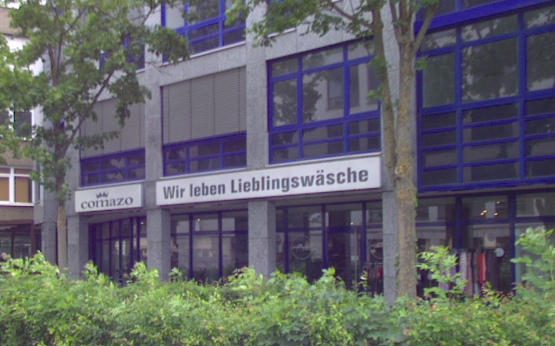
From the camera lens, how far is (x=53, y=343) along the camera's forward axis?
731cm

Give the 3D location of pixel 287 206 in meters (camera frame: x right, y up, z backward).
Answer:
(0.26, -1.01, -20.07)

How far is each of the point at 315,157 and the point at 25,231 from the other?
64.6ft

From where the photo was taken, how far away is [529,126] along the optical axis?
593 inches

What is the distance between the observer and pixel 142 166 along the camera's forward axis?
19.9m

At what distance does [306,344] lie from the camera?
5.47 meters

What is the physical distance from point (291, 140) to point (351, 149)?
70.1 inches

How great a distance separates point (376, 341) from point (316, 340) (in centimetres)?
48

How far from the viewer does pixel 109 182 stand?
2059 cm

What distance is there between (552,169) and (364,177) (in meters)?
3.77

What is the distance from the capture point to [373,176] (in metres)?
15.7

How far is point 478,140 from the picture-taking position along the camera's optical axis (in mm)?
15468

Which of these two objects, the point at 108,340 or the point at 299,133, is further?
the point at 299,133

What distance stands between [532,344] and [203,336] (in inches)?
109

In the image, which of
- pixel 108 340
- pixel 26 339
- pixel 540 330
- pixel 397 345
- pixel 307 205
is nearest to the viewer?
pixel 540 330

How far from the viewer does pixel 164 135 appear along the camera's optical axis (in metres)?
19.4

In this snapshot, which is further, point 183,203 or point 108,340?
point 183,203

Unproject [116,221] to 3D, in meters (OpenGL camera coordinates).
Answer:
(-6.44, -1.85, -24.91)

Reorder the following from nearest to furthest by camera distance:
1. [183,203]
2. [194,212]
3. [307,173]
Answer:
[307,173], [183,203], [194,212]

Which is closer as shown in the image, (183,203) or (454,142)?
(454,142)

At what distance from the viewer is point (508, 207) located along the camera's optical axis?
19.7 meters

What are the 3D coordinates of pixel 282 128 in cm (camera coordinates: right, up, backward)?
(8, 113, -1746)

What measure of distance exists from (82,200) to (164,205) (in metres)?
3.66
